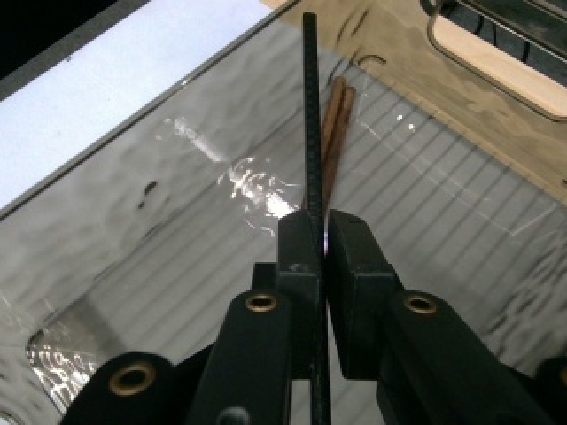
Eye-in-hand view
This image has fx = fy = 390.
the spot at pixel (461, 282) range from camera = 187 millimetres
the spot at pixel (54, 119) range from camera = 236 millimetres
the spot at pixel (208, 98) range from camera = 164 millimetres
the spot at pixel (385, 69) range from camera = 238 millimetres
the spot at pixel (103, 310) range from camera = 187 millimetres
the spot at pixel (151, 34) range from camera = 260 millimetres
